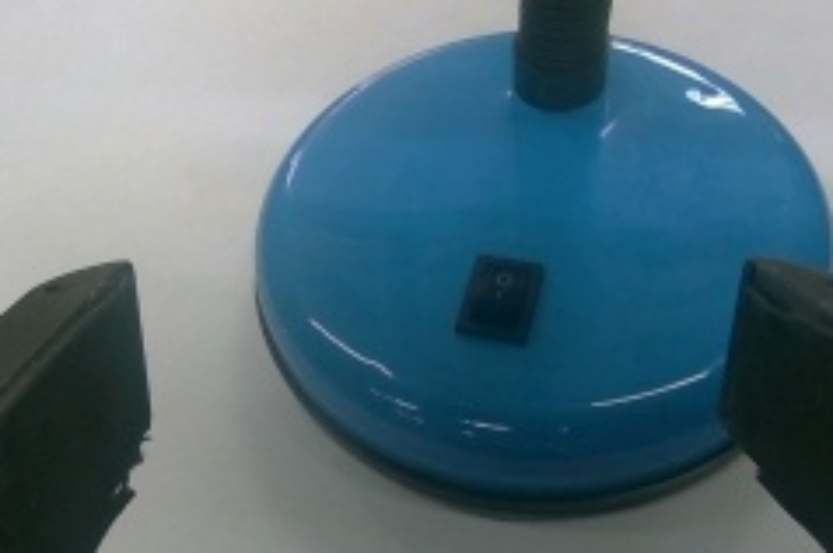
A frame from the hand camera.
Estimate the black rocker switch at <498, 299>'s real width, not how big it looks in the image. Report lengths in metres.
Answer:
0.015
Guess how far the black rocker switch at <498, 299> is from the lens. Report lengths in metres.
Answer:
0.164
